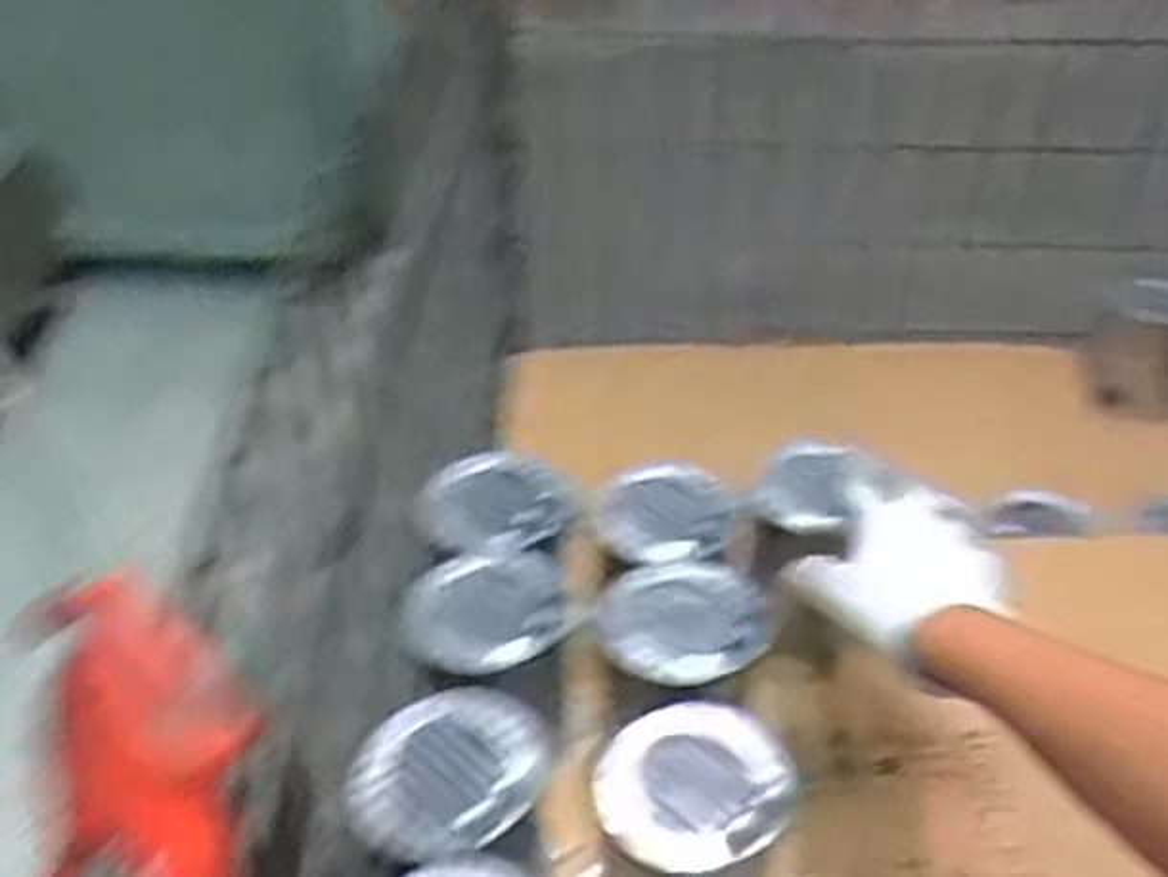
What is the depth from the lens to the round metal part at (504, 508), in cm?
73.7
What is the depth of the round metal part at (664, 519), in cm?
73.0
